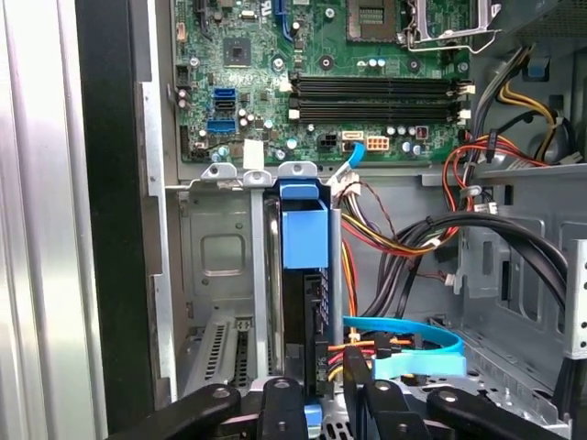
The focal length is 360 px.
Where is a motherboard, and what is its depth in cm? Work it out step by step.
Pixel: (300, 80)
Edges: (175, 82), (467, 82)
Size in pixels = 467 − 175 = 292 px
Physical size ≈ 24.4 cm
Distance = focal length × physical size ÷ size in pixels = 360 × 24.4 ÷ 292 = 30.1 cm
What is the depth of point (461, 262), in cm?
28.8
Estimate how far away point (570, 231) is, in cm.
22.3
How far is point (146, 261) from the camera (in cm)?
14.6
